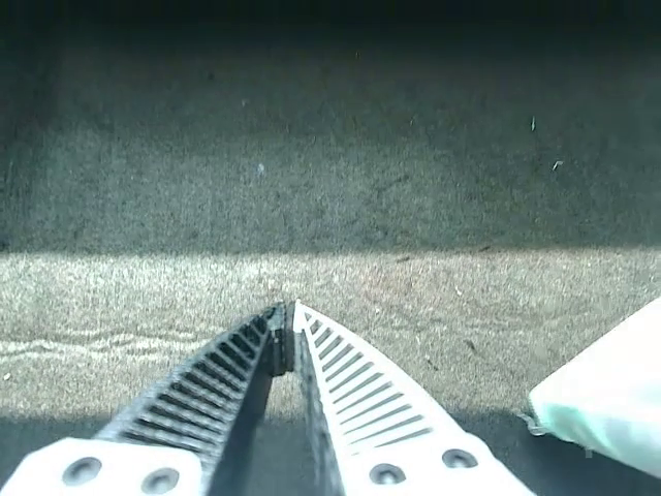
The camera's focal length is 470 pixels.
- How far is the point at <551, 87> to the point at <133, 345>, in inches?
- 12.6 inches
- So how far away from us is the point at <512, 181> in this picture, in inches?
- 12.2 inches
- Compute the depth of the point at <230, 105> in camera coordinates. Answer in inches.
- 12.0 inches
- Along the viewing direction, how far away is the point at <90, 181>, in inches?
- 11.0 inches
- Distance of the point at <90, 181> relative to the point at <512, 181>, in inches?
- 10.4 inches
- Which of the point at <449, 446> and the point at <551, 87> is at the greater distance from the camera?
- The point at <551, 87>
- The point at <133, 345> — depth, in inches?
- 9.9 inches
